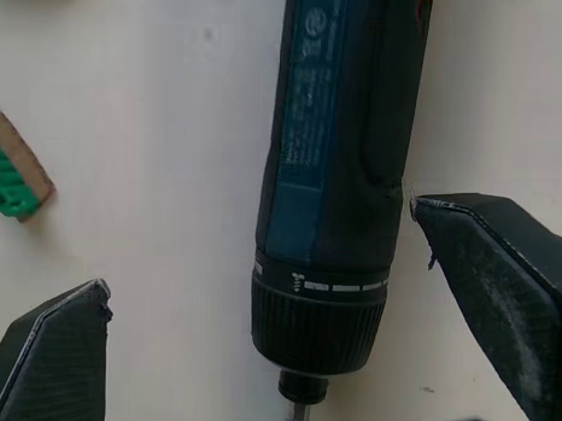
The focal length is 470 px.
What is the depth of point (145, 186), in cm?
16.7
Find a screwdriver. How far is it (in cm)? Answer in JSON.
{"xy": [357, 18], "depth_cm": 10.9}
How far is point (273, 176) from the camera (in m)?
0.126
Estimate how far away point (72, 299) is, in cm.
9.2
